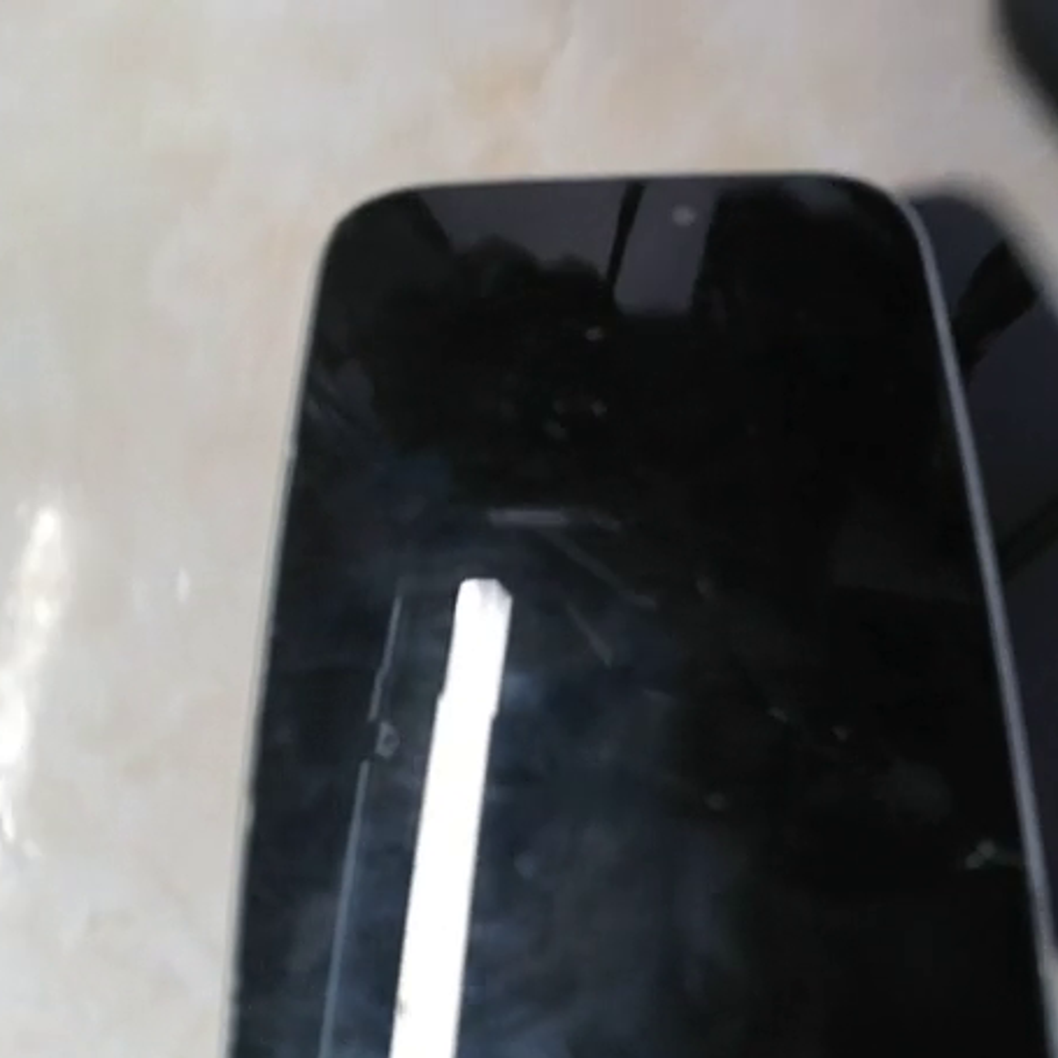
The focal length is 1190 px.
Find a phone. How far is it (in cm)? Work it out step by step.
Location: (642, 812)
Edges: (270, 646), (1005, 646)
Span in the image = 1005 - 270 = 735 px
Real span ≈ 6.8 cm
Depth = focal length * real span / span in the image = 1190 * 6.8 / 735 = 11.0 cm
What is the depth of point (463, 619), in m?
0.109
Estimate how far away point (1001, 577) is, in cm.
20.5
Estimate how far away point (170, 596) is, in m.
0.178
